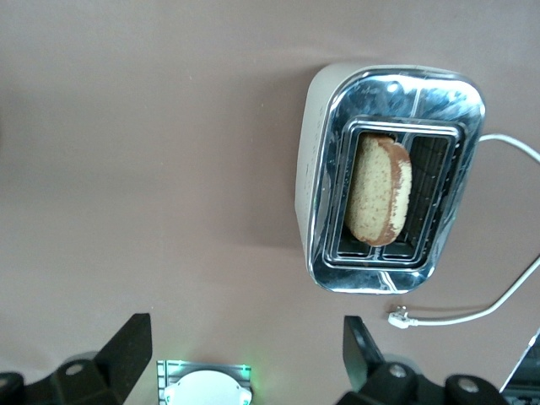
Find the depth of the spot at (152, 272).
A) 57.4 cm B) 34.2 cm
A

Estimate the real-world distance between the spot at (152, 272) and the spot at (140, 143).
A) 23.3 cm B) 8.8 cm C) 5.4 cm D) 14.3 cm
A

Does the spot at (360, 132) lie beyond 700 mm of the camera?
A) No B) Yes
A

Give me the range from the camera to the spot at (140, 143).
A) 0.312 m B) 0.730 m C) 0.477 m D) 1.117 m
C

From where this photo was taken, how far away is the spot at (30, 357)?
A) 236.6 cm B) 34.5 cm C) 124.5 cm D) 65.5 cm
D

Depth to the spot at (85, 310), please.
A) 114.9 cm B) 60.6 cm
B

